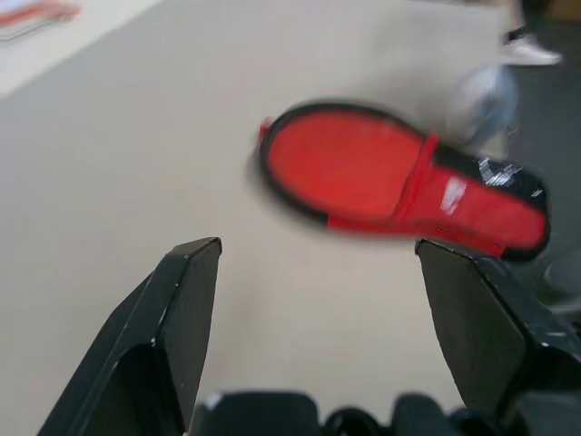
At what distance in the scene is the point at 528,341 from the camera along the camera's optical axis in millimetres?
58

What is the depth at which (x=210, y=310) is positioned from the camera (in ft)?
0.29

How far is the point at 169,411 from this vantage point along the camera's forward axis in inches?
2.53

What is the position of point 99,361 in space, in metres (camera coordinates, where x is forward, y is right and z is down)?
(0.057, -0.031, 0.023)

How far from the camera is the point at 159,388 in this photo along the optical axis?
61mm

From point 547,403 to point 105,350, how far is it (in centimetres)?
6.9

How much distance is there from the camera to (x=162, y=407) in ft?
0.21

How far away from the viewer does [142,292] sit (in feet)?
0.22

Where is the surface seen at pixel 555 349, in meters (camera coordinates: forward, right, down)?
(0.057, 0.043, 0.021)

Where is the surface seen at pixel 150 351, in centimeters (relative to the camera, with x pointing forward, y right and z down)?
(5.8, -2.3, 2.2)

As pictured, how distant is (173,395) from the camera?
63 millimetres

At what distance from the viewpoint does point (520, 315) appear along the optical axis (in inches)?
2.42

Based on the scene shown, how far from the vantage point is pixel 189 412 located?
2.74 inches
